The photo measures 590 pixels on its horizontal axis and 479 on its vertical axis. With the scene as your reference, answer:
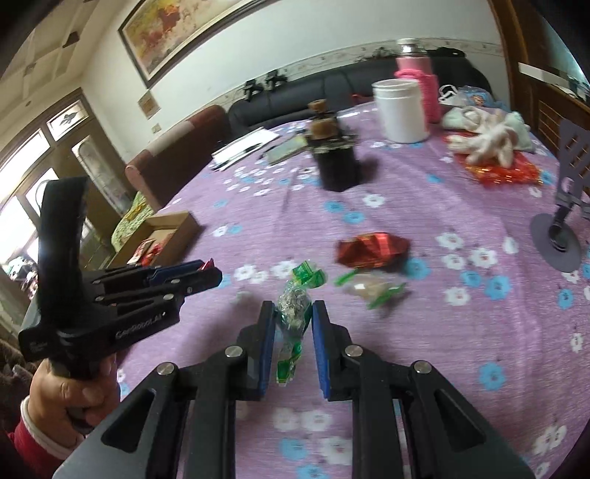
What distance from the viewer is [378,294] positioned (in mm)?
158

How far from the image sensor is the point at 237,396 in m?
0.062

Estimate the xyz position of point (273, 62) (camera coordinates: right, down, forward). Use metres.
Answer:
(-0.148, -1.371, 1.256)

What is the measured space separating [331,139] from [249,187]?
195 millimetres

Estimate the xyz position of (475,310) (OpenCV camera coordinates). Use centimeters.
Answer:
(14.0, 4.8, 12.8)

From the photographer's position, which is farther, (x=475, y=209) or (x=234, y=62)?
(x=234, y=62)

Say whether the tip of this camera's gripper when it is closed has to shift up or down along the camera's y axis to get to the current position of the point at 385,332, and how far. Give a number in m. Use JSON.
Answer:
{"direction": "down", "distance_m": 0.027}

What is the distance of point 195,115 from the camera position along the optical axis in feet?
4.819

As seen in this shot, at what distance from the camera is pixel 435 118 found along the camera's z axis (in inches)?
12.71

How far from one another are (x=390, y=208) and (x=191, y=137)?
65.08 inches

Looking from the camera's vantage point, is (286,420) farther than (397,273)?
No

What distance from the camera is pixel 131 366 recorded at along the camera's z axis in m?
0.211

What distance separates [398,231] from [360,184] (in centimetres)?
9.9

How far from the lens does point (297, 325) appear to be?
0.359ft

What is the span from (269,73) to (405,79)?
4.832 feet

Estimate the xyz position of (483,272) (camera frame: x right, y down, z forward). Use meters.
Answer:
(0.163, 0.021, 0.143)

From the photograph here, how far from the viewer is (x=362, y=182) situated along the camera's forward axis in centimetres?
28.4

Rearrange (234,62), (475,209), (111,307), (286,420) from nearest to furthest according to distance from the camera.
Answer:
(111,307) → (286,420) → (475,209) → (234,62)

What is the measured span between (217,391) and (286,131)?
0.640 m

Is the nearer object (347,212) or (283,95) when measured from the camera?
(347,212)

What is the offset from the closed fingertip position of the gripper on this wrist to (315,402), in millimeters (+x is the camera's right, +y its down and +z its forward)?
(14, 75, 5)

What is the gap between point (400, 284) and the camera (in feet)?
0.568

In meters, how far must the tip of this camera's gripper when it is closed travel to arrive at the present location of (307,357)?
0.060

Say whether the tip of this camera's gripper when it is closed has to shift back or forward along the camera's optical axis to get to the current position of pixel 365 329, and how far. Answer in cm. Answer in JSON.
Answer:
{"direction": "forward", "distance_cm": 3.1}

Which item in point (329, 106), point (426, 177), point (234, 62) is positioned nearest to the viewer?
point (426, 177)

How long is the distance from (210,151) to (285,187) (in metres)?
1.535

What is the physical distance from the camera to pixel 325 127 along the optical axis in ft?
0.848
